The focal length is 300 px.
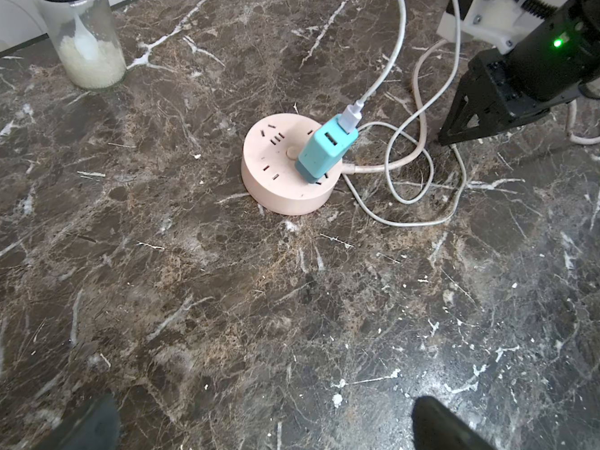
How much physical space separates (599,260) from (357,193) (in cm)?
27.8

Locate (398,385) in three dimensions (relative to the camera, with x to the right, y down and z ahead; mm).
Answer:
(81, 126, 262)

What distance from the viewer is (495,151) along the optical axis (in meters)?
0.420

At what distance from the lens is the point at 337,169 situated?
31.1 centimetres

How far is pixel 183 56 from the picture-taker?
1.225 feet

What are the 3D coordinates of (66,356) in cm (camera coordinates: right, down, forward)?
(-17.9, 9.4, 20.7)

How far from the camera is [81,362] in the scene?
20.8cm

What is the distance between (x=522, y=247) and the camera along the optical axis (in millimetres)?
360

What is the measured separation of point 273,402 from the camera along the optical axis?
231 mm

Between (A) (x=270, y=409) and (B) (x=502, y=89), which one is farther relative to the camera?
(B) (x=502, y=89)

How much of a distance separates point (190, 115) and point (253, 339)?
24.0 cm

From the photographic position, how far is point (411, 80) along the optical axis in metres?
0.442

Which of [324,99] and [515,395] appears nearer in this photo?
[515,395]

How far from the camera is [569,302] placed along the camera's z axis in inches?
13.49

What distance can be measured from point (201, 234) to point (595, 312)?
403 mm

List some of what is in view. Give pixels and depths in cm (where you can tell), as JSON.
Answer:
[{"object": "pink socket", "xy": [269, 180], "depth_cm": 28.7}, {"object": "teal adapter", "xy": [323, 151], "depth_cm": 25.4}, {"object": "white cable", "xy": [396, 53]}]

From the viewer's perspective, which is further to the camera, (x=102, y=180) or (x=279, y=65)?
(x=279, y=65)

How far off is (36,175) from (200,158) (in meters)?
0.155
